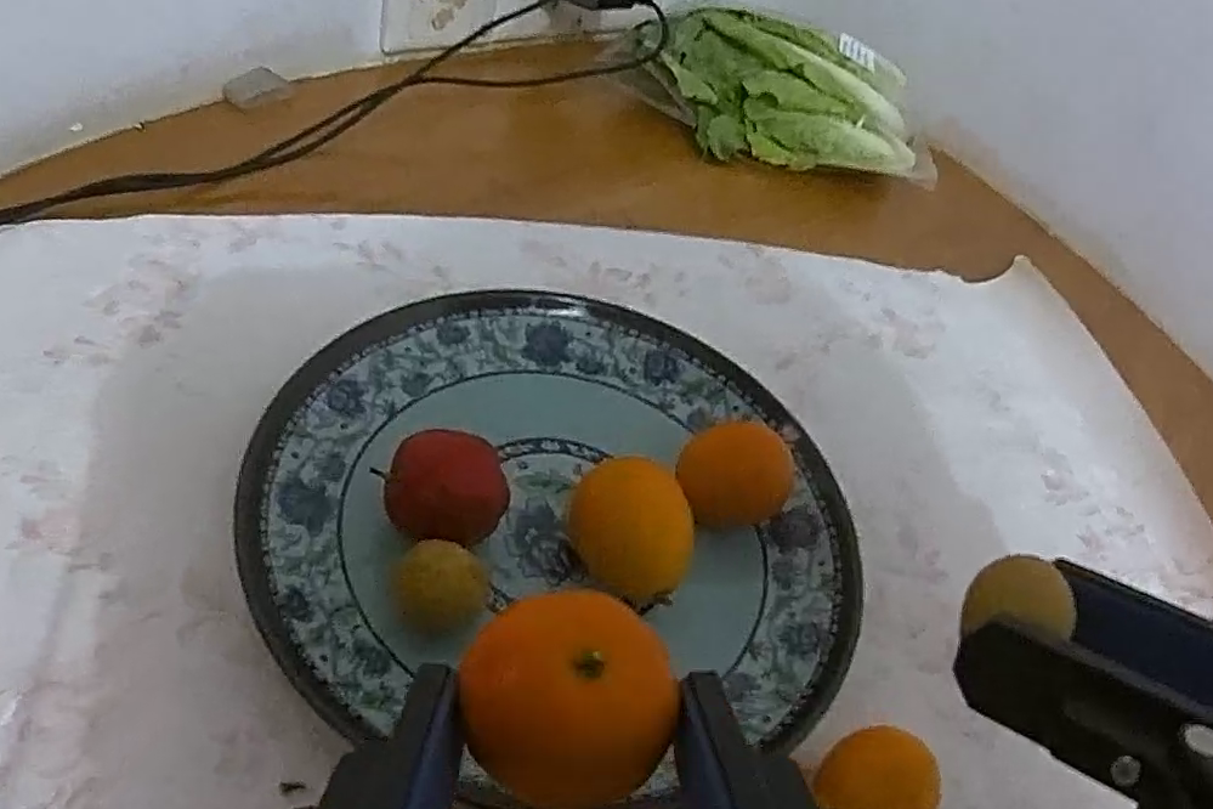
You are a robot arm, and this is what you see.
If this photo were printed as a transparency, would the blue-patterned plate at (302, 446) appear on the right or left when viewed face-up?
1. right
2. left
2
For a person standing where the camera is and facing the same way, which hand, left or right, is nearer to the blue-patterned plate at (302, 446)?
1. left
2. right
1
